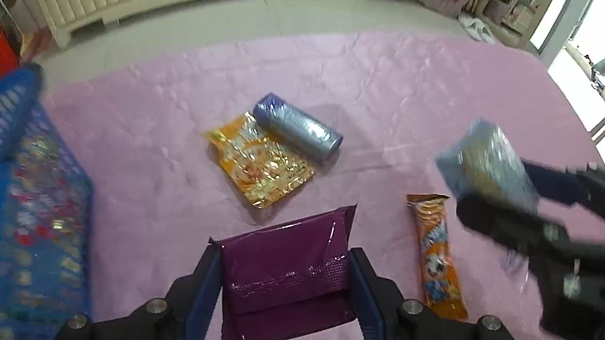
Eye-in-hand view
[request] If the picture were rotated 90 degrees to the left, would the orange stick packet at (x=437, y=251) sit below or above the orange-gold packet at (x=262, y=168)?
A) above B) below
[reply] A
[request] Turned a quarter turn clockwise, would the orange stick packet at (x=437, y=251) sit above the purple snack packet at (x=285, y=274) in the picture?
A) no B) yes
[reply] A
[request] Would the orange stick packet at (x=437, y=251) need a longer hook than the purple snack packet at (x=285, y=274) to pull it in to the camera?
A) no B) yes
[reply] B
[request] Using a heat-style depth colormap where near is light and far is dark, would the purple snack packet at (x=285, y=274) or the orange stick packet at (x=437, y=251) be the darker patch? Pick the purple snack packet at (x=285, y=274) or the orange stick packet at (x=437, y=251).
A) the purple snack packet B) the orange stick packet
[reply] B
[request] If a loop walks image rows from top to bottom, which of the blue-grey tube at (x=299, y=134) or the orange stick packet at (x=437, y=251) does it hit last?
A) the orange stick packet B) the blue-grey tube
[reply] A
